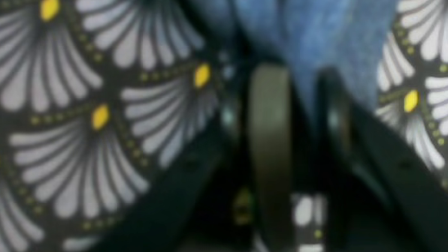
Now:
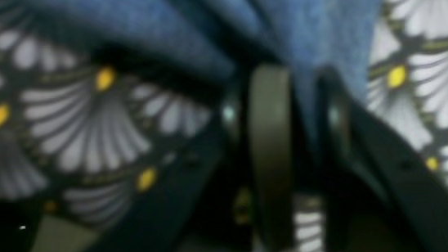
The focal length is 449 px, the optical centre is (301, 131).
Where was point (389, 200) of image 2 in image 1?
on the gripper
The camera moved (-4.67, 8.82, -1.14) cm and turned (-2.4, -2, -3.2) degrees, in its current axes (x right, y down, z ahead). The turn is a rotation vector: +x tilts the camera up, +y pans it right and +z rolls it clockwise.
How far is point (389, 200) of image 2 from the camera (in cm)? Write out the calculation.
Same point in image 1: it moves with the camera, so can't triangulate
Depth by eye ~ 7.6 cm
